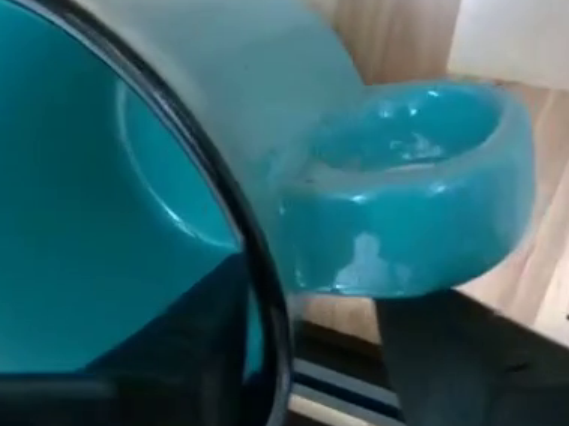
If the robot picked up the handle at (430, 188), it would carry it to the teal mug at (11, 188) by moving it to the left in the frame.
the handle at (430, 188) is the destination; in depth from the camera, the teal mug at (11, 188) goes closer
